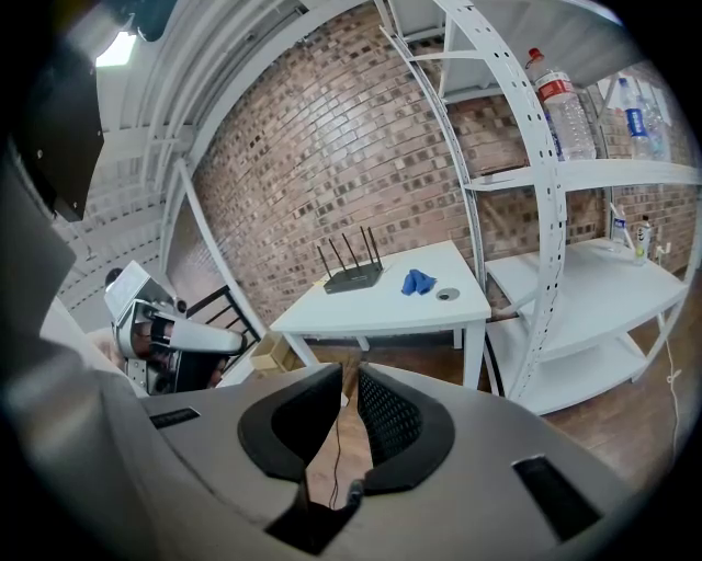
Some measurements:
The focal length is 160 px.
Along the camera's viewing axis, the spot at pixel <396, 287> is 59.5 centimeters out.
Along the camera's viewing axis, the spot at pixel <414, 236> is 89.0 centimeters out.
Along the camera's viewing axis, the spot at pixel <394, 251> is 97.5 centimeters out.
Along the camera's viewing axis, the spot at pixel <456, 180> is 67.2 centimeters out.
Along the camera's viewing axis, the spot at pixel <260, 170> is 104.5 centimeters out.
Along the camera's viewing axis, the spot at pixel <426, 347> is 117.7 centimeters out.
